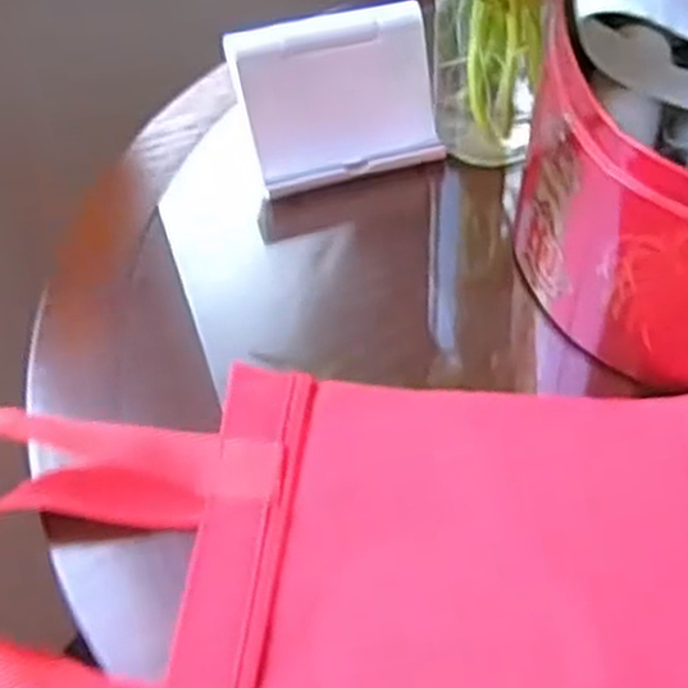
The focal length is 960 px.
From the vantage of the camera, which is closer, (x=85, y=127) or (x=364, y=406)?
(x=364, y=406)

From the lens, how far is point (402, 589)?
0.362 metres

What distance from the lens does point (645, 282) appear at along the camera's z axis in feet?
1.255

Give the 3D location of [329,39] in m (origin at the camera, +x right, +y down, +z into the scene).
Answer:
(-0.005, -0.145, 0.494)

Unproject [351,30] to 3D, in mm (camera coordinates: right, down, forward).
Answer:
(6, -150, 495)

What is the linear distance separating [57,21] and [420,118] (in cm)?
22.3

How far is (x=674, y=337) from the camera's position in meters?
0.393

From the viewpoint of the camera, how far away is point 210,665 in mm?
344

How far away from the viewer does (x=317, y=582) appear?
1.198ft

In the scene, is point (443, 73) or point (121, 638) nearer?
point (121, 638)

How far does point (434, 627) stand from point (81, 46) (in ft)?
1.372

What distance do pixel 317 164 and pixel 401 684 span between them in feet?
0.898

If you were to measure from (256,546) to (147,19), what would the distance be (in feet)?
1.251

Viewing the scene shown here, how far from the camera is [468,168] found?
1.739 feet

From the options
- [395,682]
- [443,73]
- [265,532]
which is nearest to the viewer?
[395,682]

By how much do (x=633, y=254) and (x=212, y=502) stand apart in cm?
19.2

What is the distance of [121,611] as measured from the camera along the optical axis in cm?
37.4

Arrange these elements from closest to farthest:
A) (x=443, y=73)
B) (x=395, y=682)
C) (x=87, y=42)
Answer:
(x=395, y=682)
(x=443, y=73)
(x=87, y=42)

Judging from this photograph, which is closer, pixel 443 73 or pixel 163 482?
pixel 163 482

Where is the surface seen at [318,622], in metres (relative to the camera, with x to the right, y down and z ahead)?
(-0.010, 0.104, 0.355)

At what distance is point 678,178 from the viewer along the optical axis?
347 mm

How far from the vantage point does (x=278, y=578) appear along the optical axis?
0.366 metres

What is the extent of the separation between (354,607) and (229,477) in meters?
0.075
